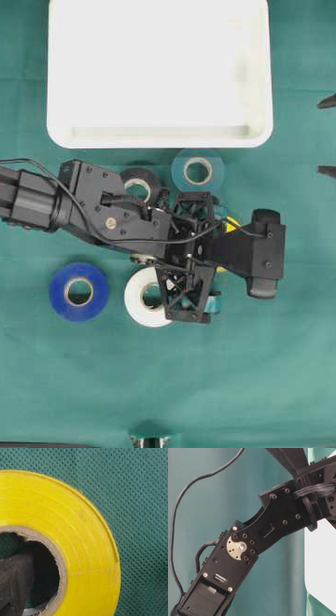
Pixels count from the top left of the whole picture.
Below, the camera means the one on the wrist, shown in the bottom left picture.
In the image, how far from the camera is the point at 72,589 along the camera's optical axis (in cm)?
15.2

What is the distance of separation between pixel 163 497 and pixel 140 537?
0.059 ft

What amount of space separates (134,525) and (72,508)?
32 millimetres

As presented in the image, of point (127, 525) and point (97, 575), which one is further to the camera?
point (127, 525)

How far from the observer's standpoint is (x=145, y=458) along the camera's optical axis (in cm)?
16.9

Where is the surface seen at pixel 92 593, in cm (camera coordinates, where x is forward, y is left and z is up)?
(15.1, -0.3, -2.1)

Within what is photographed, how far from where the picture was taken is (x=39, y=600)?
0.170 metres

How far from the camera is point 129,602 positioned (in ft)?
0.570

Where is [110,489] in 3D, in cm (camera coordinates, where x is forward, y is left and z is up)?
(17.0, -1.0, 1.6)

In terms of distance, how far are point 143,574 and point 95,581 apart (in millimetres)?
30

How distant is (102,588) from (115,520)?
0.032 meters

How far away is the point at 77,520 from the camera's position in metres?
0.150

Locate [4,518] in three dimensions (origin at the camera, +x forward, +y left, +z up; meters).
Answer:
(0.151, 0.027, 0.005)

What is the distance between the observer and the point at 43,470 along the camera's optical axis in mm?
169

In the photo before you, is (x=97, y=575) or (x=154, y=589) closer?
(x=97, y=575)

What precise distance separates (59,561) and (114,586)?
0.069ft

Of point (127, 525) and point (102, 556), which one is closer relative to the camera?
point (102, 556)

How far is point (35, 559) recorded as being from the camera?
0.168m

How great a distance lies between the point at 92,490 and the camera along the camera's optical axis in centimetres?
17.0

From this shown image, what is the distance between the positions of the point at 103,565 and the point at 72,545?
13 mm

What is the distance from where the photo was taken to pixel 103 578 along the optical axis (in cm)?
15.1
